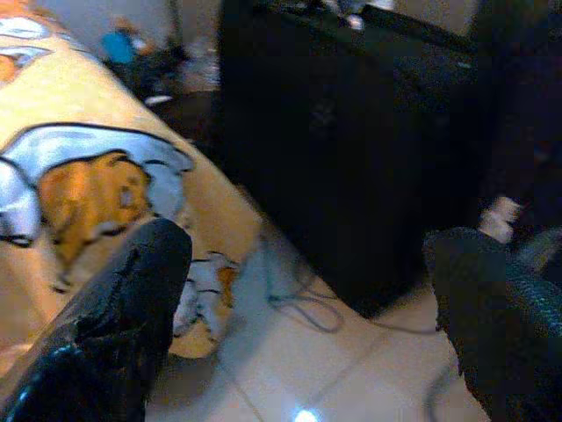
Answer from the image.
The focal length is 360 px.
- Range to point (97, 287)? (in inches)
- 2.6 inches.
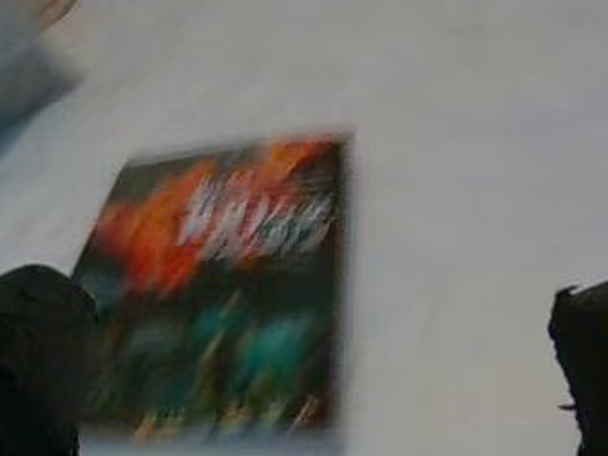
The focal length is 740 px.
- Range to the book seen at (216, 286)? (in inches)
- 13.9 inches.
